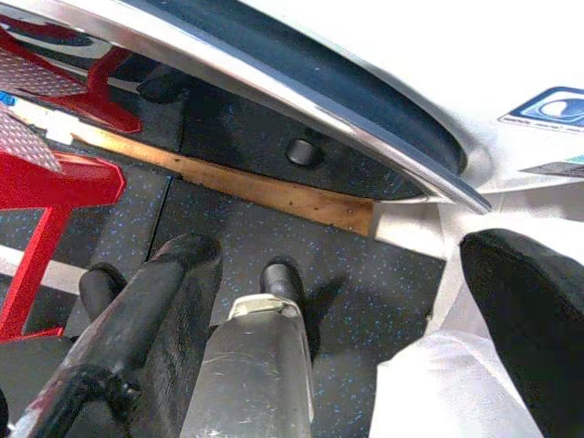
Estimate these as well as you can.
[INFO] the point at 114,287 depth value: 59.9 cm.
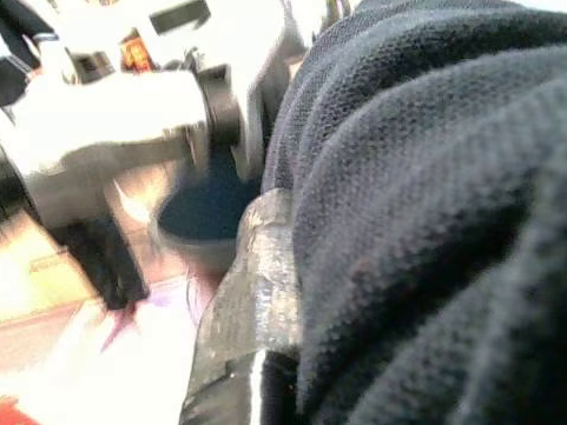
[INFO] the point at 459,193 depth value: 6.0 cm.
